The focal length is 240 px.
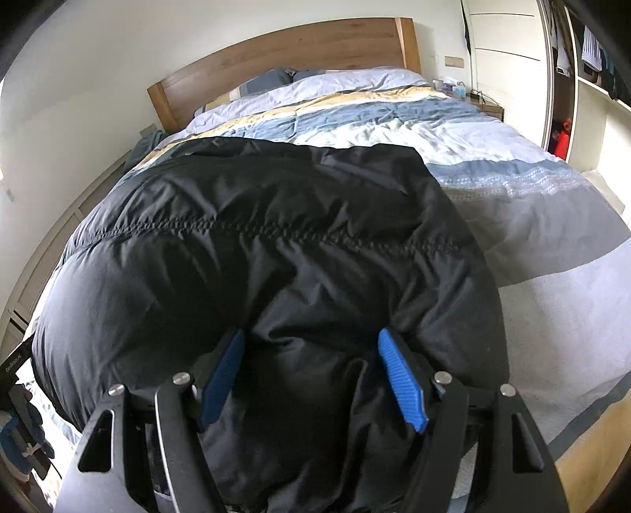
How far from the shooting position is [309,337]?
114 mm

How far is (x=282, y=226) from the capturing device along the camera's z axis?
0.144 metres

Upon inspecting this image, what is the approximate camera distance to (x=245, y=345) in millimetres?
113

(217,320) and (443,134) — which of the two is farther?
(443,134)

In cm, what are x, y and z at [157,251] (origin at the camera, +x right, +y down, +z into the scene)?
(-9.2, -0.8, 12.3)

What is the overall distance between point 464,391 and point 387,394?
4.2 cm

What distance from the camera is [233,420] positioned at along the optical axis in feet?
0.293

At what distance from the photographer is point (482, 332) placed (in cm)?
10.0

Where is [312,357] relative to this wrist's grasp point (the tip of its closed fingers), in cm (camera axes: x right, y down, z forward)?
(-0.1, 0.6, -2.2)

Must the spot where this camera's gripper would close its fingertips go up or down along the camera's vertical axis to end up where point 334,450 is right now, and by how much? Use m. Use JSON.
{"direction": "down", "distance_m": 0.044}

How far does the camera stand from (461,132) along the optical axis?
0.471 metres

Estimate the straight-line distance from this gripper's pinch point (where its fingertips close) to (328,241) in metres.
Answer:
0.053

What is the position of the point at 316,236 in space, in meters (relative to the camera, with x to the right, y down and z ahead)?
(0.003, -0.017, 0.143)

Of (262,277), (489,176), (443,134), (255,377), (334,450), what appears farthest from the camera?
(443,134)

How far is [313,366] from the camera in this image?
4.11 inches

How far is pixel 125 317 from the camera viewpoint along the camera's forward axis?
0.099 meters

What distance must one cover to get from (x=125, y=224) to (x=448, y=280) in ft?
0.701

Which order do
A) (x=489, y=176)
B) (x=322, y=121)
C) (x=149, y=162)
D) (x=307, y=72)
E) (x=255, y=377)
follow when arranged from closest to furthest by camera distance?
(x=255, y=377), (x=489, y=176), (x=322, y=121), (x=149, y=162), (x=307, y=72)

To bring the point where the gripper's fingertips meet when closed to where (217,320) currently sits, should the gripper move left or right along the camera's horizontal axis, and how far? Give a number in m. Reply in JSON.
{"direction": "left", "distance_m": 0.050}

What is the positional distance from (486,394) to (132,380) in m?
0.156

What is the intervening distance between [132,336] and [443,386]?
14.1 cm

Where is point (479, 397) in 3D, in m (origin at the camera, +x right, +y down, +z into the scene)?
(0.059, 0.047, 0.061)

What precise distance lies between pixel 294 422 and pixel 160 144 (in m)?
1.654

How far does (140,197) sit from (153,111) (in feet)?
6.164

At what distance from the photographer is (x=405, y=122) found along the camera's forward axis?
549mm

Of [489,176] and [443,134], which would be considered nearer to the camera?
[489,176]

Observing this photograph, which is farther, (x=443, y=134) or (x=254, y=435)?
(x=443, y=134)
